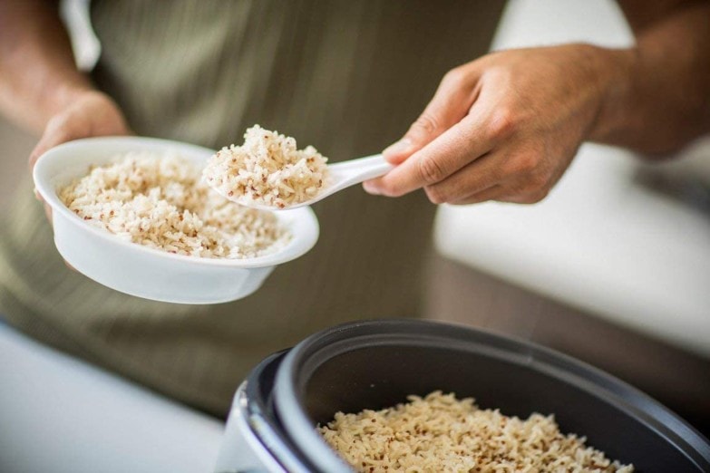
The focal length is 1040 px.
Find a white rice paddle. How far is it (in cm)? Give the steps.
Position in the image: (334, 179)
Opposite edges: (223, 196), (392, 165)
Size in the image = √((392 − 223)² + (196 − 165)²) = 172 px
True size ≈ 10.2 cm
Depth = focal length × true size ÷ size in the image = 1040 × 10.2 ÷ 172 = 61.7 cm
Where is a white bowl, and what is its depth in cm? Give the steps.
Position in the image: (144, 259)
Opposite edges: (35, 186), (267, 275)
Size in the image = √((267 − 35)² + (275 − 186)²) = 248 px
True size ≈ 13.4 cm
Depth = focal length × true size ÷ size in the image = 1040 × 13.4 ÷ 248 = 56.2 cm
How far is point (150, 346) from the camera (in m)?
0.77
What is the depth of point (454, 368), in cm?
59.8
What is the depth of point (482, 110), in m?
0.61
